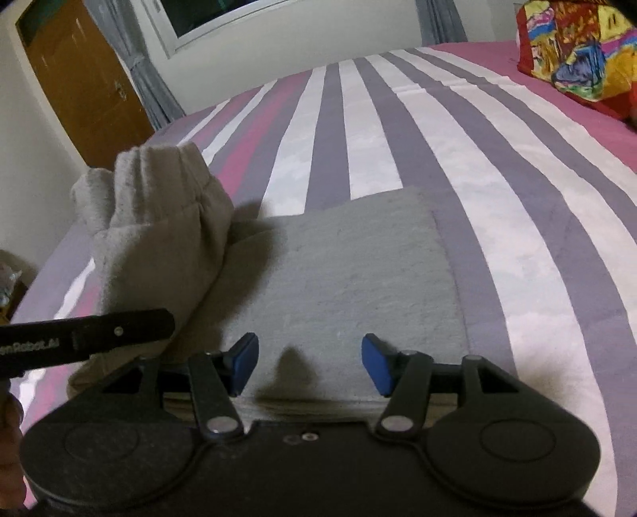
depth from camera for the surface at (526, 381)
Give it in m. Depth: 0.120 m.
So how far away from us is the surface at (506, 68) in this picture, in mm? It's about 454 mm away.
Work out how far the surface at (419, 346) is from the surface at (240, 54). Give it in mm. Roughly 1919 mm.
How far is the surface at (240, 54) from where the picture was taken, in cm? About 137.8 cm from the camera.
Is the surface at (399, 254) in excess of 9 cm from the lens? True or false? True.
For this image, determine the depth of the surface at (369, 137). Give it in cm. Looks like 35.3 cm.
